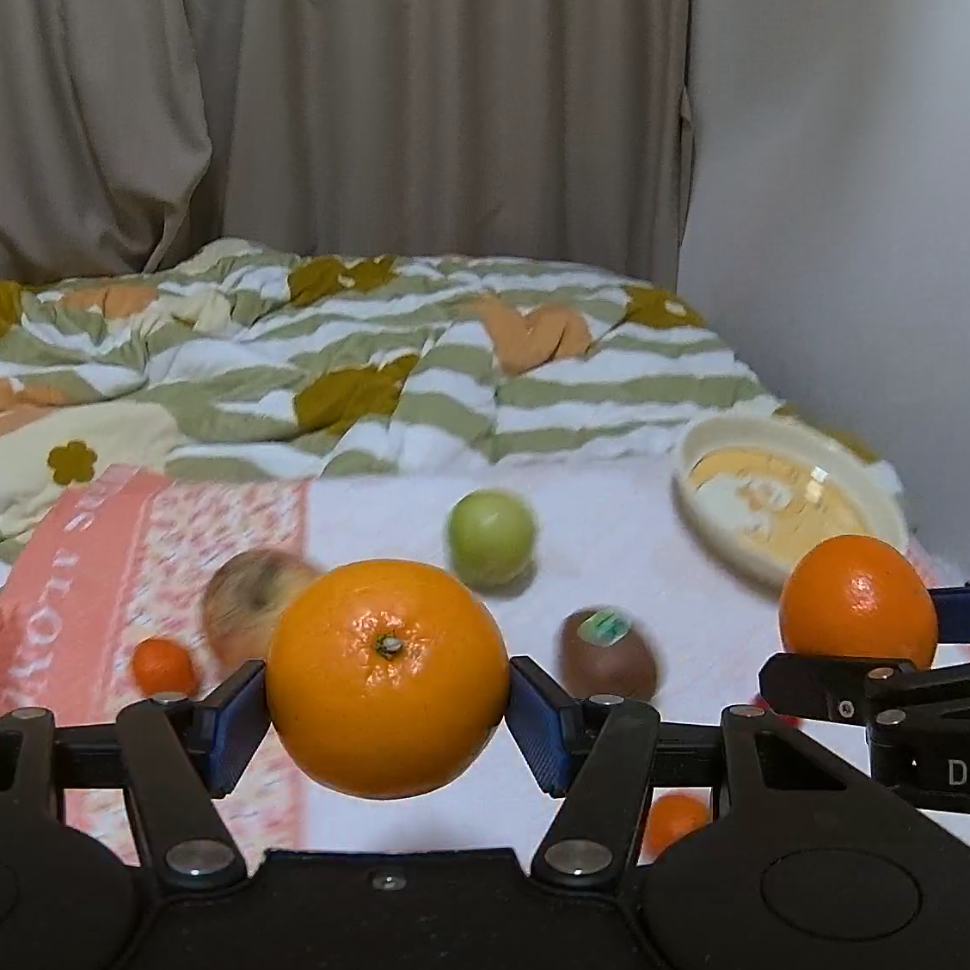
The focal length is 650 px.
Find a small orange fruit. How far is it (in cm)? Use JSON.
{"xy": [387, 666], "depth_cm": 12.7}
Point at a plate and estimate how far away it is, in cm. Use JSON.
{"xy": [764, 488], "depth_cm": 44.7}
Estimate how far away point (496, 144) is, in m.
1.276
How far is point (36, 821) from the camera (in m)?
0.062
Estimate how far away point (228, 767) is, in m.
0.110
